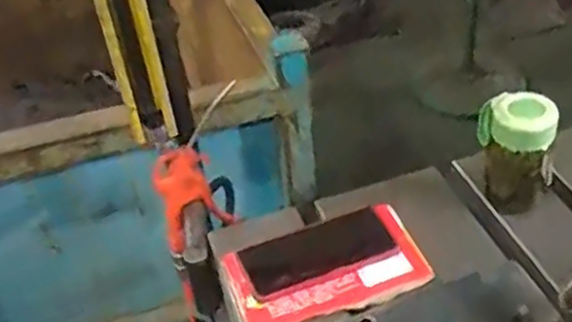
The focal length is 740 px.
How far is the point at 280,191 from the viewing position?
3.910ft

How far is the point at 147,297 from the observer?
129.9 cm

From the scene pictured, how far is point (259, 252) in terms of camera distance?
840 millimetres

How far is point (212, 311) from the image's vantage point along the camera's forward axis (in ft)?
2.82

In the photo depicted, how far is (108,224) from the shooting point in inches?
47.39

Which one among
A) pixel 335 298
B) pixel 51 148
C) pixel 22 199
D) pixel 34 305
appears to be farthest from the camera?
pixel 34 305

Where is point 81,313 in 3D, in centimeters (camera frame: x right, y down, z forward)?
(-35.2, 26.3, 129.3)

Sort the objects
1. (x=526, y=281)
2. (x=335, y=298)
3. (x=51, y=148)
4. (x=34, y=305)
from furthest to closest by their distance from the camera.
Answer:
(x=34, y=305)
(x=51, y=148)
(x=335, y=298)
(x=526, y=281)

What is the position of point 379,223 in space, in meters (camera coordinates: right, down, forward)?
(0.105, 0.070, 0.831)

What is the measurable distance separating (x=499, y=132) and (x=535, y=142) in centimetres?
3.8

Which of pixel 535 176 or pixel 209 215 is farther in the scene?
pixel 209 215

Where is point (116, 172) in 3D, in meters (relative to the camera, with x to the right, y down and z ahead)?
(-0.256, 0.018, 1.127)

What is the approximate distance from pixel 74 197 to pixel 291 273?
18.04 inches

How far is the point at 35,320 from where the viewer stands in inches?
50.60

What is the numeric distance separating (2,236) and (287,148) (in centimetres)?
46.9

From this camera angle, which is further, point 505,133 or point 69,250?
point 69,250

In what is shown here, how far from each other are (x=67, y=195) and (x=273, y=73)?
37.1 centimetres

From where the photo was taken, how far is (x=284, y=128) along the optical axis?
3.711 feet

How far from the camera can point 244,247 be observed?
837 mm

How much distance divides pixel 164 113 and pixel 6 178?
0.33 meters

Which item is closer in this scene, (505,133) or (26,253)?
(505,133)

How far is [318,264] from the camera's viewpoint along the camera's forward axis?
84.1 centimetres

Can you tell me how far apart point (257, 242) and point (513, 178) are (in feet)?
0.97
